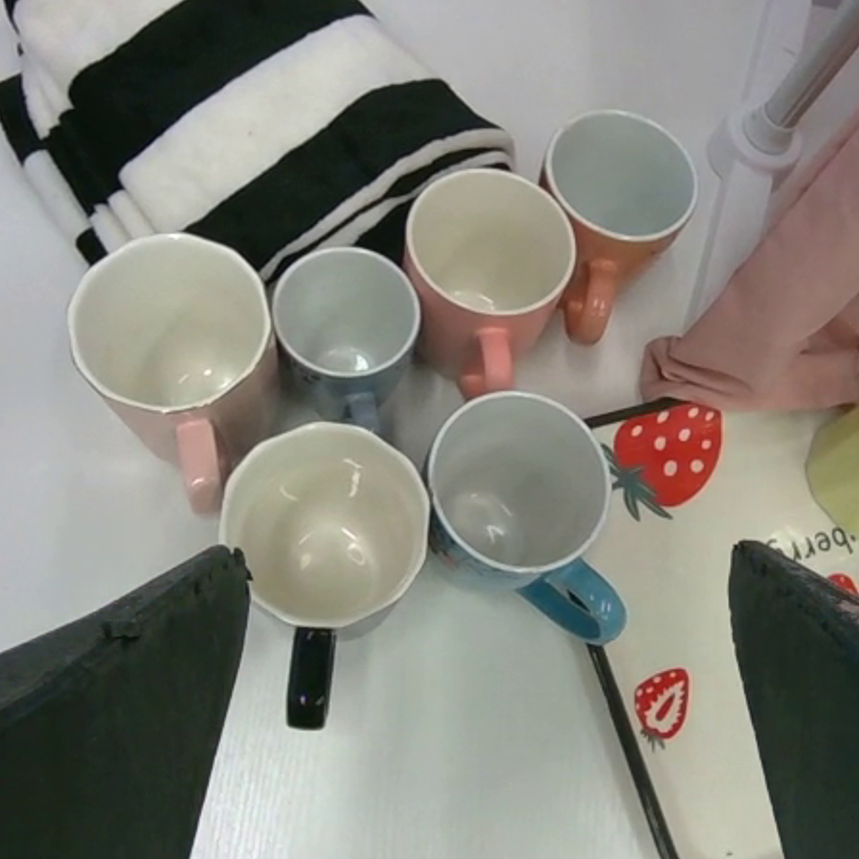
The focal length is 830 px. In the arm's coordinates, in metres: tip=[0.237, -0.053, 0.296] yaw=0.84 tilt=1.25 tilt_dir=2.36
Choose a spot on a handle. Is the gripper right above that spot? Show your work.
Handle: pixel (570, 595)
Going straight down, the gripper lands at: (403, 700)
Error right in the picture ≈ 0.069 m
Error up in the picture ≈ 0.039 m
Picture right, in the arm's axes = (cos(yaw), sin(yaw)) = (cos(0.84), sin(0.84)) = (0.667, 0.745)
Picture up, in the arm's axes = (-sin(yaw), cos(yaw)) = (-0.745, 0.667)
Move = error right × picture right + error up × picture up = 0.069 × (0.667, 0.745) + 0.039 × (-0.745, 0.667) = (0.017, 0.077) m
Goal = tip + move = (0.237, -0.053) + (0.017, 0.077) = (0.254, 0.024) m
Distance to move = √(0.017² + 0.077²) = 0.079 m
Lined up (within 0.02 m)? 0.079 ≥ 0.02, so no
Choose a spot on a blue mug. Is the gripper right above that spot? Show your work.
Blue mug: pixel (344, 294)
Going straight down, the gripper lands at: (403, 700)
Error right in the picture ≈ -0.039 m
Error up in the picture ≈ 0.186 m
Picture right, in the arm's axes = (cos(yaw), sin(yaw)) = (cos(0.84), sin(0.84)) = (0.667, 0.745)
Picture up, in the arm's axes = (-sin(yaw), cos(yaw)) = (-0.745, 0.667)
Move = error right × picture right + error up × picture up = -0.039 × (0.667, 0.745) + 0.186 × (-0.745, 0.667) = (-0.165, 0.095) m
Goal = tip + move = (0.237, -0.053) + (-0.165, 0.095) = (0.072, 0.042) m
Distance to move = √((-0.165)² + 0.095²) = 0.190 m
Lined up (within 0.02 m)? 0.190 ≥ 0.02, so no
